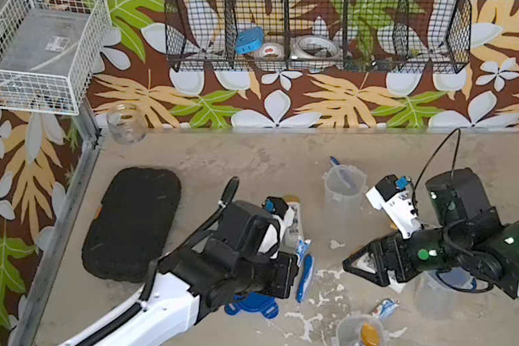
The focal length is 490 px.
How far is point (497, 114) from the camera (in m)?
1.238
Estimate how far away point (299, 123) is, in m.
1.264
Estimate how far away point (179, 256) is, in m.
0.608
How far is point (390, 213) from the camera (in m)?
0.705
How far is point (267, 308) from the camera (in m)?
0.932
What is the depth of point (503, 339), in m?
0.911
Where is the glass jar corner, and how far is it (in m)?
(128, 122), 1.240 m
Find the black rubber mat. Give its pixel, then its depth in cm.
(128, 233), 96.4 cm
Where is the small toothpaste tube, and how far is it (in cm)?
(387, 307), 93.1 cm
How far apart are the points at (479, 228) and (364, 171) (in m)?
0.380
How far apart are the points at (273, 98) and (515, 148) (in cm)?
60.7
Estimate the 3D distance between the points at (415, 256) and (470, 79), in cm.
63.5
